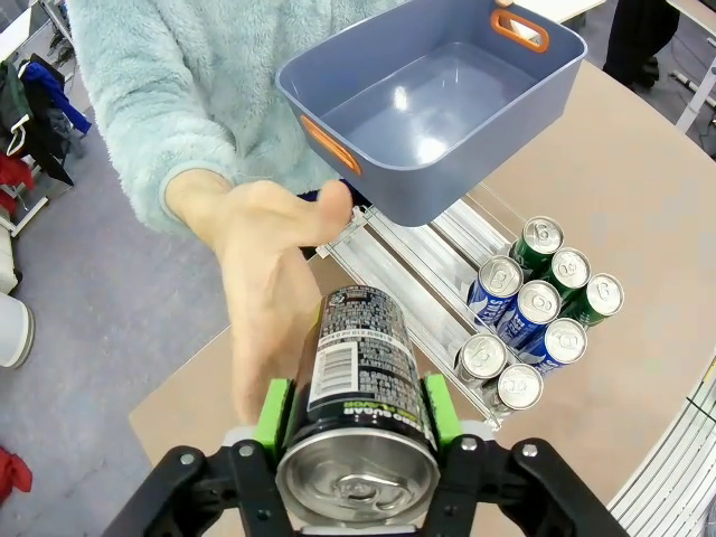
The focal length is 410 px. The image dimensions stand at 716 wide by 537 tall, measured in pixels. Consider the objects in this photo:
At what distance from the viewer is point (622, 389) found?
1.615 ft

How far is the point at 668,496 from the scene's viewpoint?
0.510 metres

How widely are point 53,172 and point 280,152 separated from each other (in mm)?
2226

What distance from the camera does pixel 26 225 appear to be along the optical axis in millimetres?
2018

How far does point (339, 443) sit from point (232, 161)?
0.892 feet

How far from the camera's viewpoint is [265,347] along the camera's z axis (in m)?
0.227

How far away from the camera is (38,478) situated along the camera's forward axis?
1373 mm

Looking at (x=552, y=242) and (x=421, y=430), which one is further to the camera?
(x=552, y=242)

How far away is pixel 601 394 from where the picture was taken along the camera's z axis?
19.54 inches

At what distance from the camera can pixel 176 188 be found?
0.280 m

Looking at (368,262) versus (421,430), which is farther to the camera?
(368,262)

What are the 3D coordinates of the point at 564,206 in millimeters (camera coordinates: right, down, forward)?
(344, -110, 611)

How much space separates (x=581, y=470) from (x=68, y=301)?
2.231 m

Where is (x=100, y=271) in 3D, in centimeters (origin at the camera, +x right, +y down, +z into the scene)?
(-131.9, -0.5, 176.6)

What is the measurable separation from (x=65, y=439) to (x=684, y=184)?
7.919 feet

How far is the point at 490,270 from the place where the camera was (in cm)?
44.8

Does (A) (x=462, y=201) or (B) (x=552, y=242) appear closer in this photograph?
(B) (x=552, y=242)
